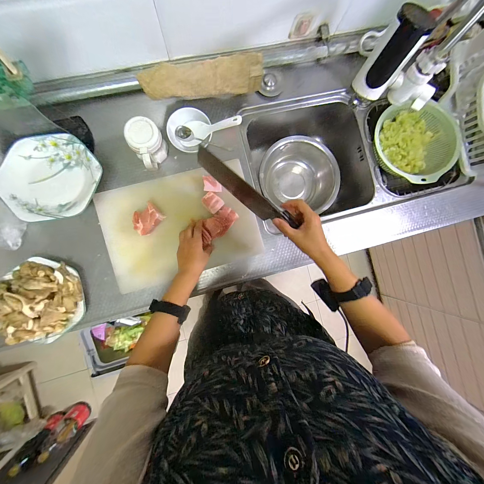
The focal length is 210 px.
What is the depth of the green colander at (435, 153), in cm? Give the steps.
Opposite edges: (373, 142), (461, 142)
Real size across the line of sight ≈ 27.3 cm
Size in pixels = 461 − 373 = 88 px
Distance = focal length × real size / size in pixels = 210 × 27.3 / 88 = 65.1 cm
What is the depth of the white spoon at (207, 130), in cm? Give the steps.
Opposite edges: (182, 126), (242, 118)
Real size across the line of sight ≈ 15.3 cm
Size in pixels = √((242 − 182)² + (126 − 118)²) = 61 px
Distance = focal length × real size / size in pixels = 210 × 15.3 / 61 = 52.7 cm
